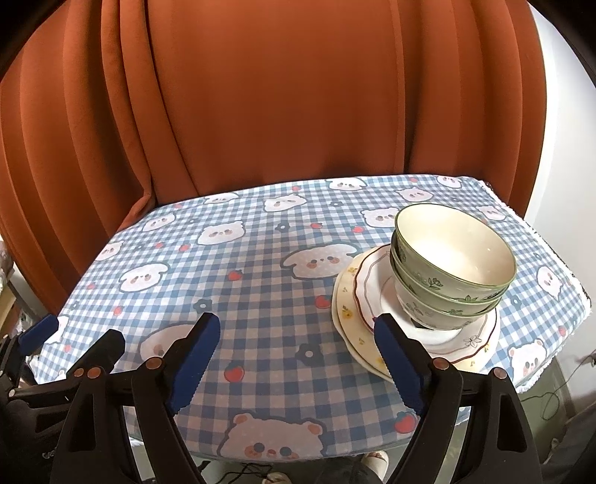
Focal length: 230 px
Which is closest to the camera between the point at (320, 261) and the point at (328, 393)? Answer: the point at (328, 393)
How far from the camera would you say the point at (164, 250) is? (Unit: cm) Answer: approximately 42.3 centimetres
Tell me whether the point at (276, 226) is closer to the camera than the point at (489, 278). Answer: no
